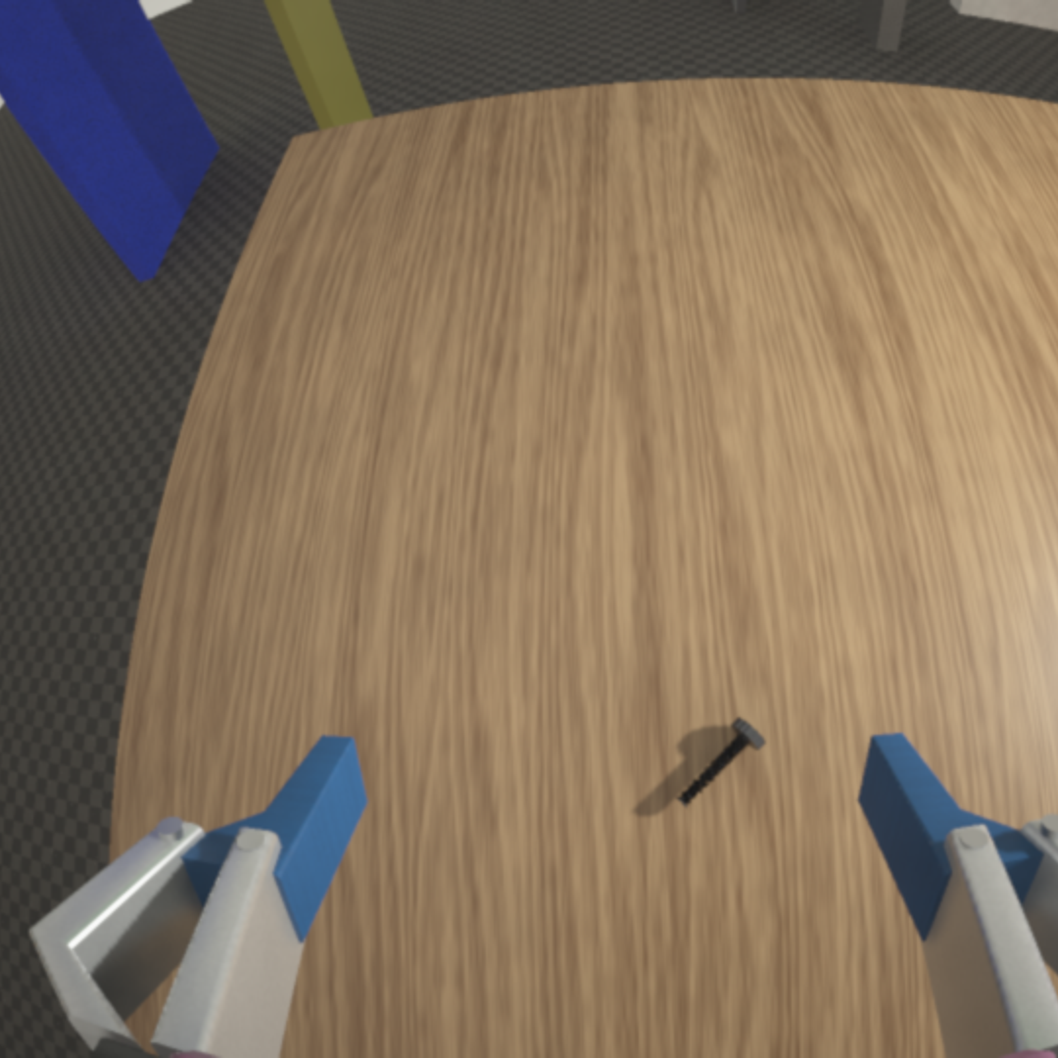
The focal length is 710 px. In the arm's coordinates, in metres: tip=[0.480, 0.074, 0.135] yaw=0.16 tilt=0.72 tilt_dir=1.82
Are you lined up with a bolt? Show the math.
Bolt: pixel (723, 759)
Where the gripper would land, going straight down: (648, 810)
Offset right in the picture: about 0.037 m
Offset up in the picture: about 0.023 m
Picture right, in the arm's axes = (cos(yaw), sin(yaw)) = (cos(0.16), sin(0.16)) = (0.987, 0.159)
Picture up, in the arm's axes = (-sin(yaw), cos(yaw)) = (-0.159, 0.987)
Move = offset right * picture right + offset up * picture up = 0.037 * (0.987, 0.159) + 0.023 * (-0.159, 0.987) = (0.033, 0.029) m
New position = tip + move = (0.480, 0.074) + (0.033, 0.029) = (0.513, 0.103) m
Length of the move = sqrt(0.033^2 + 0.029^2) = 0.044 m
Lined up (within 0.02 m)? 0.044 >= 0.02, so no
